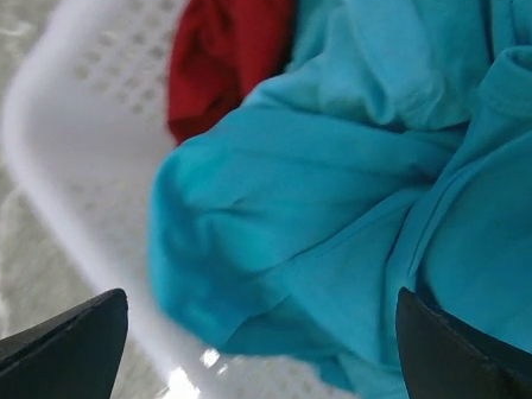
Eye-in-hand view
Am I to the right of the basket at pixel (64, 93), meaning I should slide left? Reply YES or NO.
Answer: YES
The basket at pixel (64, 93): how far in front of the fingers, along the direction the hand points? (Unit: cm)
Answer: 11.7 cm along the approach axis.
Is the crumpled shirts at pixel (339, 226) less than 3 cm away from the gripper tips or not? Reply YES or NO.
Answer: NO
